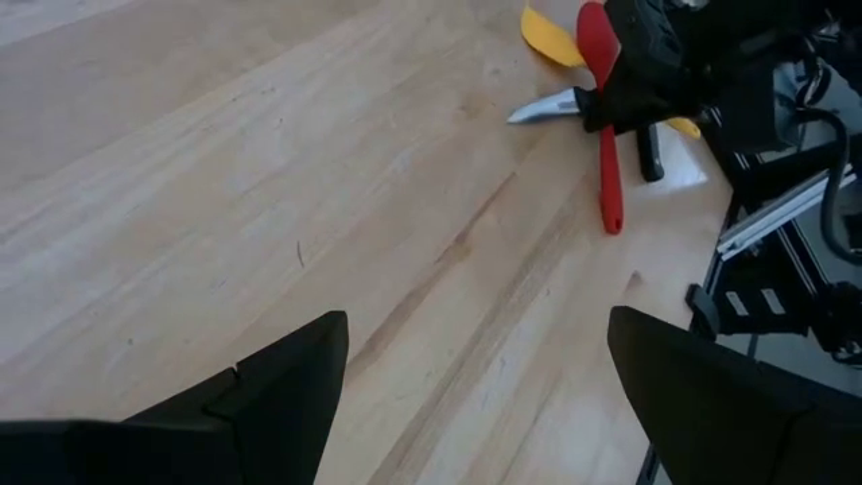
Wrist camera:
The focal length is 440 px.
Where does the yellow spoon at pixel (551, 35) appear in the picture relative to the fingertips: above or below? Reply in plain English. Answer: In the picture, the yellow spoon at pixel (551, 35) is above the fingertips.
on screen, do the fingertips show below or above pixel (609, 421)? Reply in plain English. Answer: The fingertips appear above pixel (609, 421) in the picture.
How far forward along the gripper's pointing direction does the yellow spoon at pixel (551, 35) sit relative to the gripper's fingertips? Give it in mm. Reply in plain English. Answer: The fingertips would come level with the yellow spoon at pixel (551, 35) after a forward move of 301 mm.
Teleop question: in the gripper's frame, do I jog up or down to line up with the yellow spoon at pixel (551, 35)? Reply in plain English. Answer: To aim directly at the yellow spoon at pixel (551, 35), the end effector must shift, in its own frame, up.
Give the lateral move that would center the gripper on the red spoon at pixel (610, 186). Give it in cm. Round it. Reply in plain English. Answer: To line the gripper up with the red spoon at pixel (610, 186), it needs to move 13 cm to the right.
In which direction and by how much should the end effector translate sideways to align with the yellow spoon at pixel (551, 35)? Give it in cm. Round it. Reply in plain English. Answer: In the left-right direction, the yellow spoon at pixel (551, 35) is displaced from the claw by 9 cm to the right.
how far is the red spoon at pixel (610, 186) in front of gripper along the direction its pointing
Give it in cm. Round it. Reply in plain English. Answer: Looking down the gripper's axis, the fingertips are behind the red spoon at pixel (610, 186) by 26 cm.
